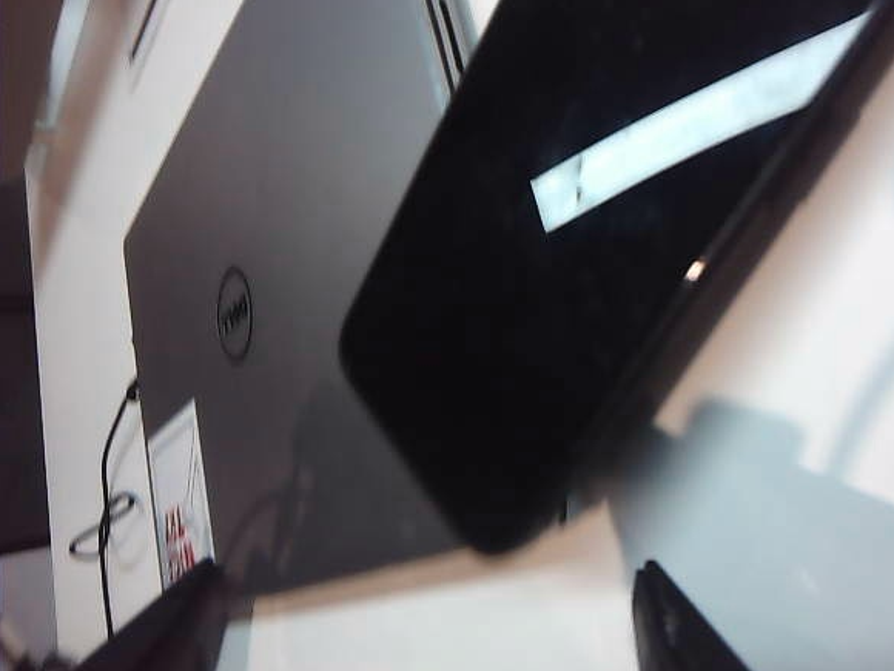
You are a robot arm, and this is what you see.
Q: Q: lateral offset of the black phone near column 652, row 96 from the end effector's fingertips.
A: Right 3.8 centimeters
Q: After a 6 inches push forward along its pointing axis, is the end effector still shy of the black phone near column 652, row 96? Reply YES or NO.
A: NO
